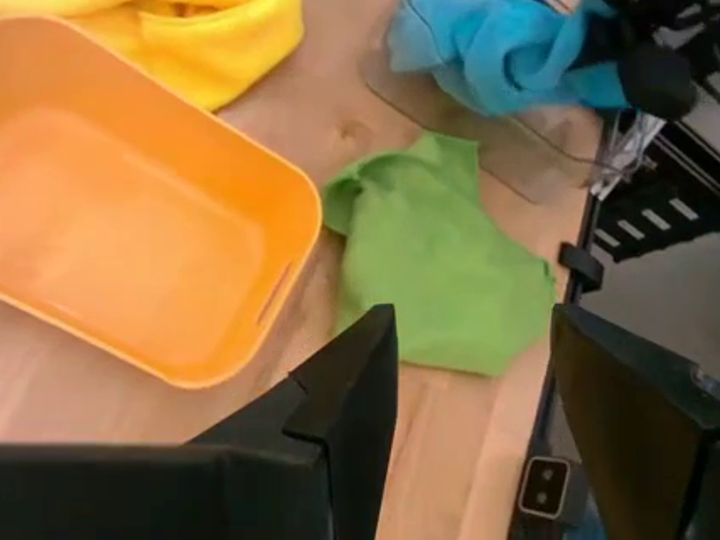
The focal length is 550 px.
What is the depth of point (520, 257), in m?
0.503
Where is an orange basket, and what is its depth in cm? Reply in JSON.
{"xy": [100, 220], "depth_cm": 34.8}
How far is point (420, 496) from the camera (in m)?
0.405
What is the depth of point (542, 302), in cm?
50.3
